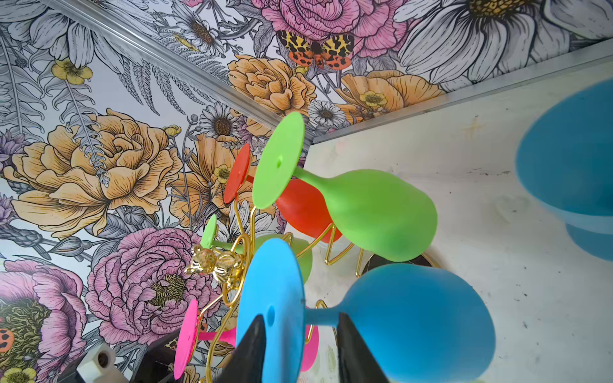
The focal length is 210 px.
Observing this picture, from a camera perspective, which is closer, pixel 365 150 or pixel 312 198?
pixel 312 198

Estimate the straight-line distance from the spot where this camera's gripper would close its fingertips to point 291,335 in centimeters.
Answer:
1.0

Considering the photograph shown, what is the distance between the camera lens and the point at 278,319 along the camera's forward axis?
0.311 feet

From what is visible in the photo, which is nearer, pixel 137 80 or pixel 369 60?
pixel 369 60

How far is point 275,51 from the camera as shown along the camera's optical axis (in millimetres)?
472

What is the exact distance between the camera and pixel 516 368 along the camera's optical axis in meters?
0.237

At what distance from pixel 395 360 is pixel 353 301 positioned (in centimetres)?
3.9

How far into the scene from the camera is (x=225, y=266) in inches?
8.08

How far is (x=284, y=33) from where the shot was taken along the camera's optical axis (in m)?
0.419

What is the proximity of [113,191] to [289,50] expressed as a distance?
0.562 metres

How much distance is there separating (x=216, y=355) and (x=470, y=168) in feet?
2.864

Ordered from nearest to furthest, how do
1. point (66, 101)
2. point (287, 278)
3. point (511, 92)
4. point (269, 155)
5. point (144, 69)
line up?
1. point (287, 278)
2. point (269, 155)
3. point (511, 92)
4. point (66, 101)
5. point (144, 69)

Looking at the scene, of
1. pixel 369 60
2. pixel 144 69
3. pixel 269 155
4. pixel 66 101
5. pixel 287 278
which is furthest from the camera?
pixel 144 69

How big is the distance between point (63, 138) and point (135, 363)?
23.89 inches

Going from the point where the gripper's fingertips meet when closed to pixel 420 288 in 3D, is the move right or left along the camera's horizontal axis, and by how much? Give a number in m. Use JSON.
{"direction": "right", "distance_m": 0.080}

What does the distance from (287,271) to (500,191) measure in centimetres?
34.4

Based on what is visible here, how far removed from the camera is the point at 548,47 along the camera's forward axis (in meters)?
0.294

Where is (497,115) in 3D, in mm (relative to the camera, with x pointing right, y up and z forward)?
(297, 125, 324)

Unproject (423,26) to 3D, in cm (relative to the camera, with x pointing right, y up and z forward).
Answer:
(18.3, 24.7, 32.0)

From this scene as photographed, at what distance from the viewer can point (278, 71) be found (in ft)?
1.750

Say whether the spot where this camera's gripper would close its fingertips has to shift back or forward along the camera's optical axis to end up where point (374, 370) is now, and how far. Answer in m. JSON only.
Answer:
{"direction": "back", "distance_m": 0.031}

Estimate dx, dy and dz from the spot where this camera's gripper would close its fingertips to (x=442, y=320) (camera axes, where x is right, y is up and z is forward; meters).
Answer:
(0.088, -0.017, 0.038)

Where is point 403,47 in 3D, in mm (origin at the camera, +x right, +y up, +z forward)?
(175, 246, 363)

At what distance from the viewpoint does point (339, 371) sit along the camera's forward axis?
0.273 ft

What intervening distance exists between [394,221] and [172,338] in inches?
15.96

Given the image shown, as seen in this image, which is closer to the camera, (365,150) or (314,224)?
(314,224)

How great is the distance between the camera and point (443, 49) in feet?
1.130
